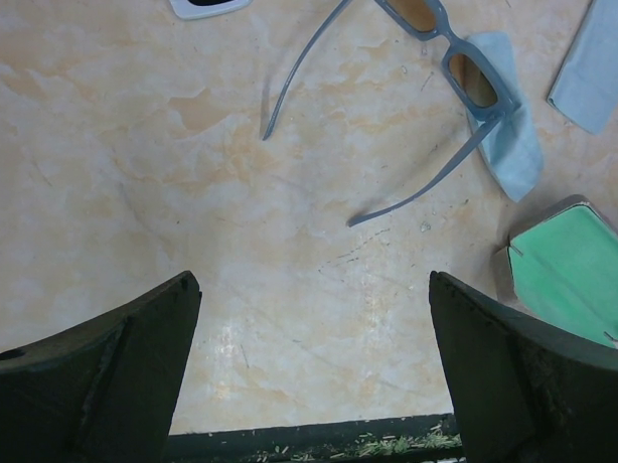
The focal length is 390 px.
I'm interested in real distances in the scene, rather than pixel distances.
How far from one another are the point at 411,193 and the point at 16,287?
0.978 feet

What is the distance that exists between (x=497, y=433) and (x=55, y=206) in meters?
0.29

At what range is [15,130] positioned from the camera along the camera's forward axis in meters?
0.26

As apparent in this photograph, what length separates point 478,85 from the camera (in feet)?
1.03

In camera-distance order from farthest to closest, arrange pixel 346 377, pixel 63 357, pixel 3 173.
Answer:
pixel 346 377, pixel 3 173, pixel 63 357

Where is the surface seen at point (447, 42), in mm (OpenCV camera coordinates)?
(115, -157, 324)

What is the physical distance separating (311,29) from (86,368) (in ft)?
0.95

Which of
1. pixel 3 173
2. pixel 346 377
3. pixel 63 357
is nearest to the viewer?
pixel 63 357

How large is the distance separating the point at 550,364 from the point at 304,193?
244 mm

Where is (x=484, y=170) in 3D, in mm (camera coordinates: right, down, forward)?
(152, -53, 338)

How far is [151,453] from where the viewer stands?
0.11 meters

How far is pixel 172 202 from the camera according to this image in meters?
0.28

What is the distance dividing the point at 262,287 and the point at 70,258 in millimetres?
136

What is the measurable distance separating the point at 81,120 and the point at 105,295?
123mm

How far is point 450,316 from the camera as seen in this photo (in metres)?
0.13

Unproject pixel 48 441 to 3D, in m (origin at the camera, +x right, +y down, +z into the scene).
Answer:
(-0.045, 0.036, 0.068)

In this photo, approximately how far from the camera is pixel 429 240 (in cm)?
33.1

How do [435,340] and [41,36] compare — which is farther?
[435,340]

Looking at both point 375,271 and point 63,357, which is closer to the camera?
point 63,357

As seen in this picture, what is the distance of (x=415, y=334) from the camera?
1.092 feet

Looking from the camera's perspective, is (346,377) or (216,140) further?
(346,377)

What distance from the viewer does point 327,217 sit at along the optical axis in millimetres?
311

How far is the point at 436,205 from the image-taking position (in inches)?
13.00
